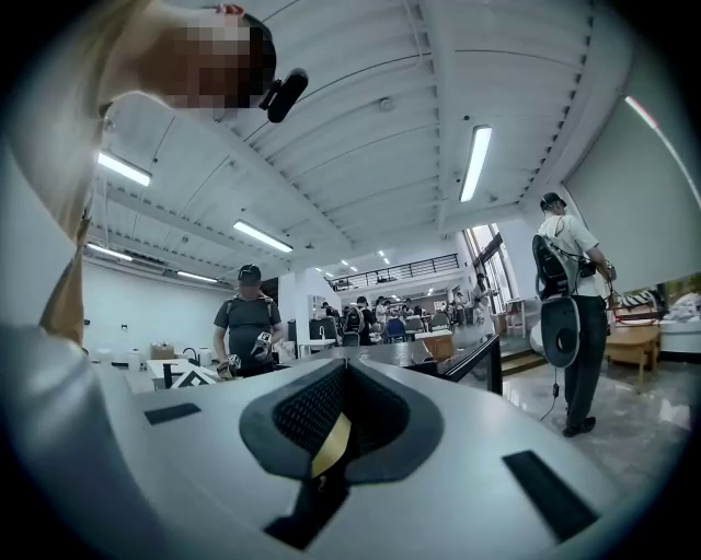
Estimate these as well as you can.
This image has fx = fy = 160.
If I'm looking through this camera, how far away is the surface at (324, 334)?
3.71 meters

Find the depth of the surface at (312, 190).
2.11 meters

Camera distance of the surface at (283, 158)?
1.54 meters

